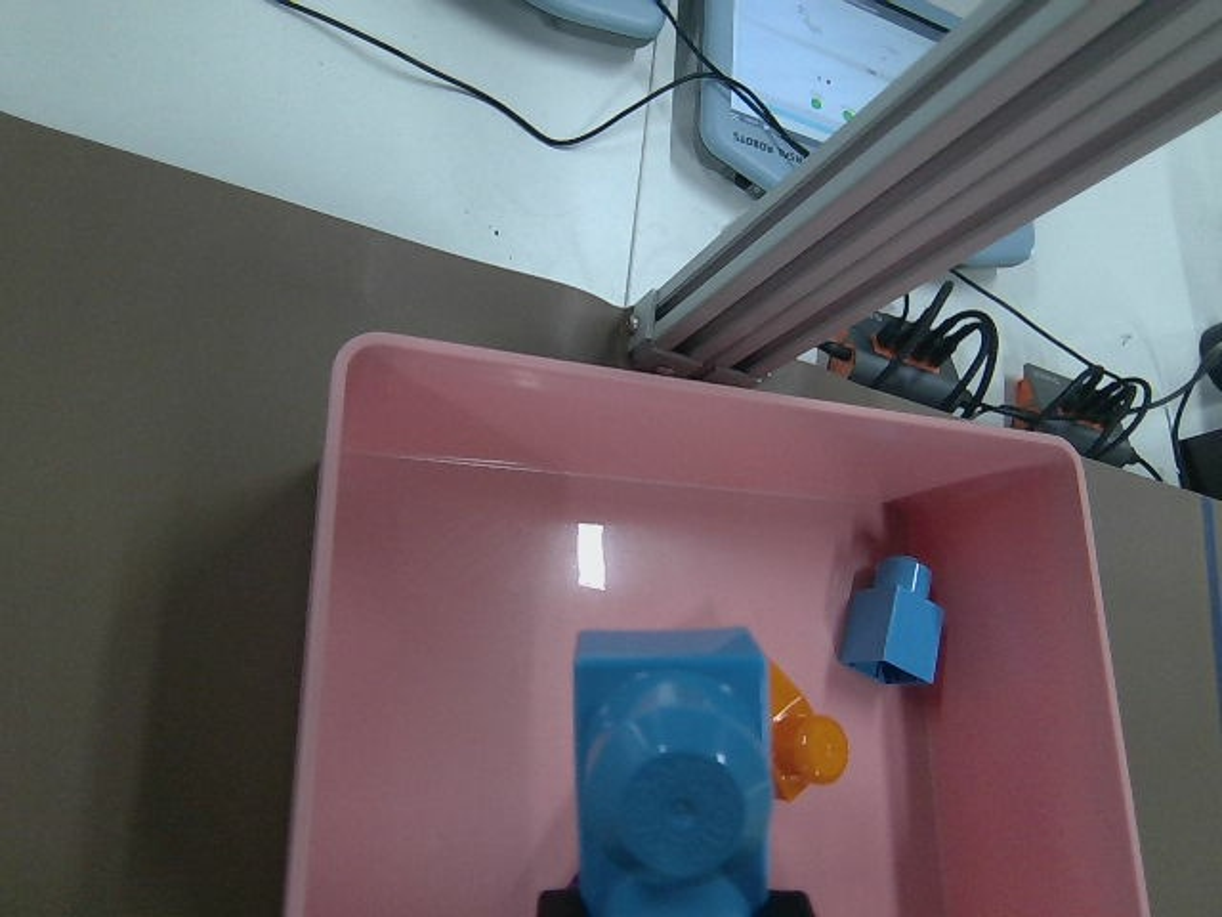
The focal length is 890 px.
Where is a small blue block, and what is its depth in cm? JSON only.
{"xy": [892, 635], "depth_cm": 41.7}
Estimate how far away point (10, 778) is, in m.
0.289
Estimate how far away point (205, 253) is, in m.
0.360
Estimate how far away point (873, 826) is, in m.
0.423
